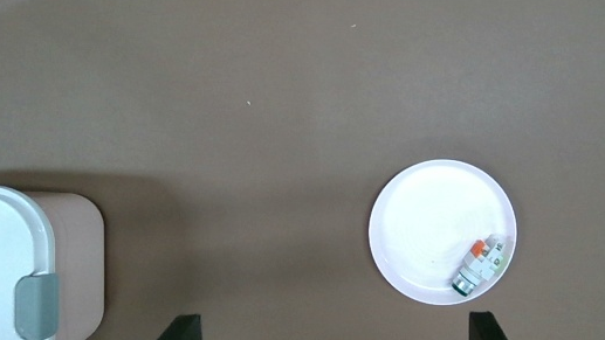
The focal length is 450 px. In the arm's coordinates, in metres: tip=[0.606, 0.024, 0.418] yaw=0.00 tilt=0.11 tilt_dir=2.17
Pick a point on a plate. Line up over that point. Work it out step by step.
Plate: pixel (441, 205)
Where the gripper would land: (374, 194)
Gap right in the picture ≈ 0.087 m
Gap up in the picture ≈ -0.014 m
Picture right, in the arm's axes = (cos(yaw), sin(yaw)) = (cos(0.00), sin(0.00)) = (1.000, 0.000)
Picture up, in the arm's axes = (-sin(yaw), cos(yaw)) = (0.000, 1.000)
Move = gap right × picture right + gap up × picture up = 0.087 × (1.000, 0.000) + (-0.014) × (0.000, 1.000) = (0.087, -0.014) m
Goal = tip + move = (0.606, 0.024) + (0.087, -0.014) = (0.693, 0.010) m
Distance to move = √(0.087² + (-0.014)²) = 0.088 m
Lined up to begin with (within 0.02 m)? 0.088 ≥ 0.02, so no
